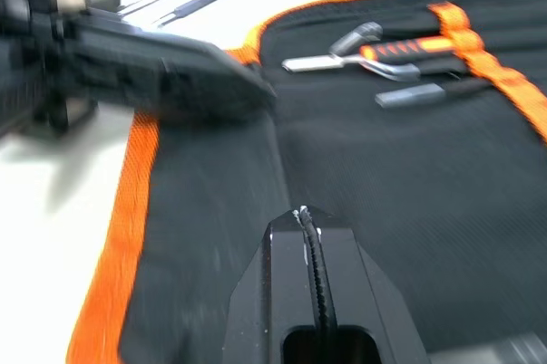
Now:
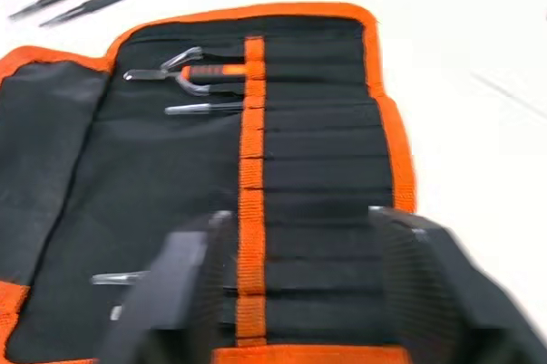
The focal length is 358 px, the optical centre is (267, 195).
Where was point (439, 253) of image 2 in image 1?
on the gripper
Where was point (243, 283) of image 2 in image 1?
out of view
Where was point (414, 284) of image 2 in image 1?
on the gripper
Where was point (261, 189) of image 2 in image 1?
out of view
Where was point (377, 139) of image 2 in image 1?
out of view
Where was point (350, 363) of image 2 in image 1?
out of view
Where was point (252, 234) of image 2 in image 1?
out of view
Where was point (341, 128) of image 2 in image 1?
out of view
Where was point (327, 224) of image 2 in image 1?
out of view
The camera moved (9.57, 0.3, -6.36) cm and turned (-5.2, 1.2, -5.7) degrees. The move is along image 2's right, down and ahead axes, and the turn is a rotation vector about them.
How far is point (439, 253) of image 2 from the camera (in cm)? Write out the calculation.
Same point in image 1: it moves with the camera, so can't triangulate
Estimated depth ~ 6.9 cm
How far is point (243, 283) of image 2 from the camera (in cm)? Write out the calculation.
Same point in image 1: out of view, so can't triangulate
Estimated depth ~ 13.7 cm
